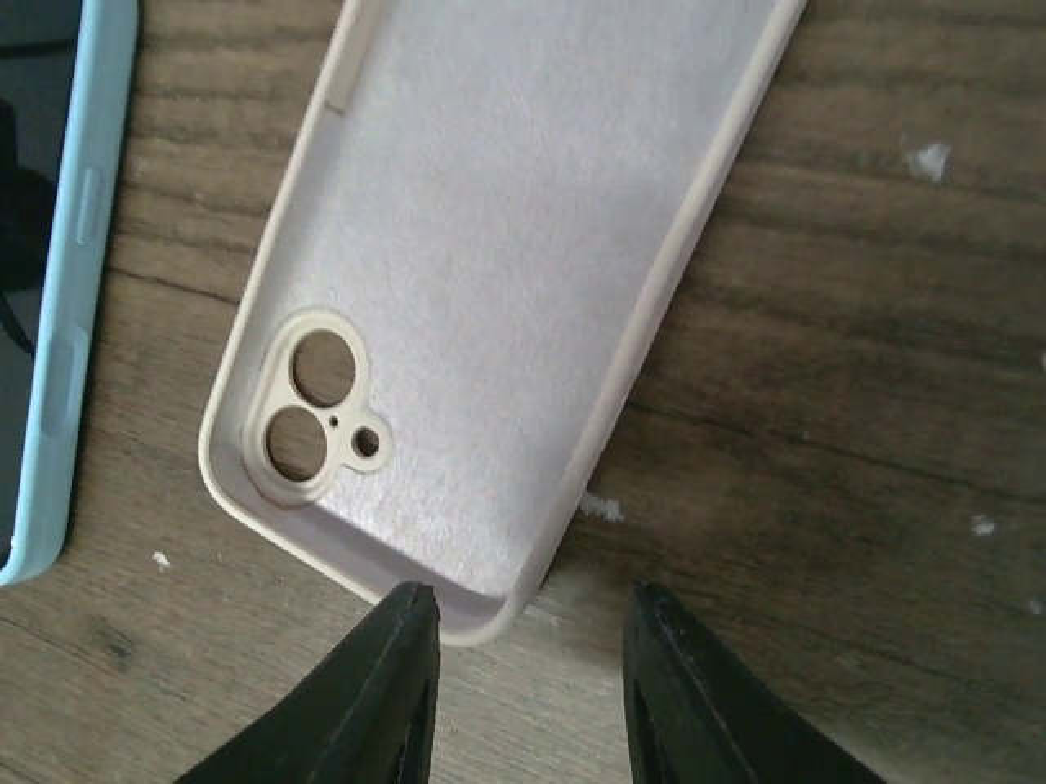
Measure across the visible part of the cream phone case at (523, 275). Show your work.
True size: about 7.8 cm
Opposite edges: (287, 169), (652, 333)
Apparent size = sqrt((652 - 287)^2 + (333 - 169)^2) = 400 px
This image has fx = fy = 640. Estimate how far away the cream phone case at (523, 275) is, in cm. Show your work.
Depth = focal length * true size / apparent size = 640 * 7.8 / 400 = 12.5 cm
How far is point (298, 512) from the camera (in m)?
0.136
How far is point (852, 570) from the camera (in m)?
0.105
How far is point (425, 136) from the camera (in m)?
0.123
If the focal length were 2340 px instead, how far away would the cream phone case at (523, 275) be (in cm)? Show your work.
Depth = focal length * true size / apparent size = 2340 * 7.8 / 400 = 45.6 cm
